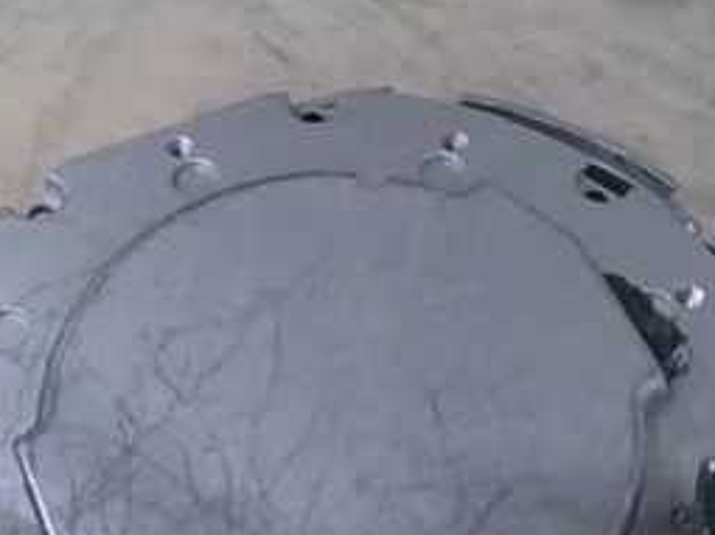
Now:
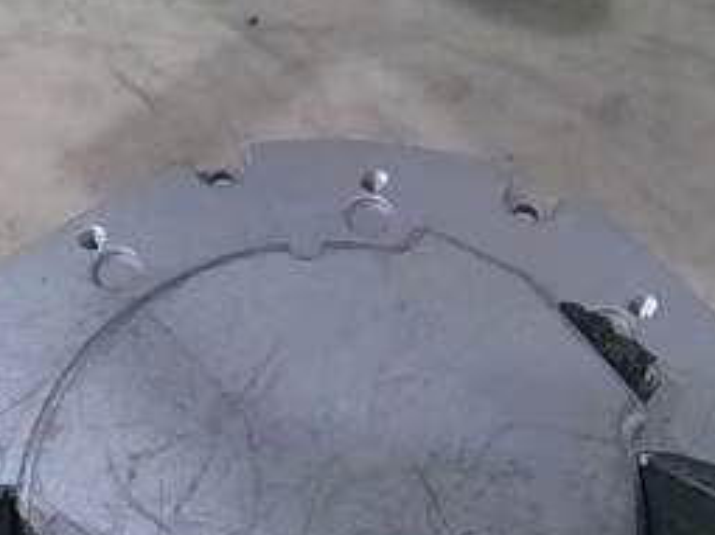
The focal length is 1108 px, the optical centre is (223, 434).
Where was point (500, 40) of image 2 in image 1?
[631, 29]
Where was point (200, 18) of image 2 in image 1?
out of view
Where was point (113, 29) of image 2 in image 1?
out of view
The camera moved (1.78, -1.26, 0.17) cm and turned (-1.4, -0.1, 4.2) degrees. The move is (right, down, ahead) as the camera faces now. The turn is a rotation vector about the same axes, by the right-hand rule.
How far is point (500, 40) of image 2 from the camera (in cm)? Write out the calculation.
Same point in image 1: (631, 29)
Lens distortion: small
Without the rotation = (631, 29) rotated by (1.4, 0.1, -4.2) degrees = (605, -32)
Disparity in x = 605 - 500 = 105 px
Pixels from centre = 605 - 223 = 382 px
Depth = (focal length * move right - pixels from centre * move ahead) / disparity = (1108 * 1.78 - 382 * 0.17) / 105 = (1972.24 - 64.94) / 105 = 1907.3 / 105 = 18.2 cm
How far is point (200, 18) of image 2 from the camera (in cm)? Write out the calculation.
Same point in image 1: out of view, so can't triangulate
Depth: about 18.4 cm
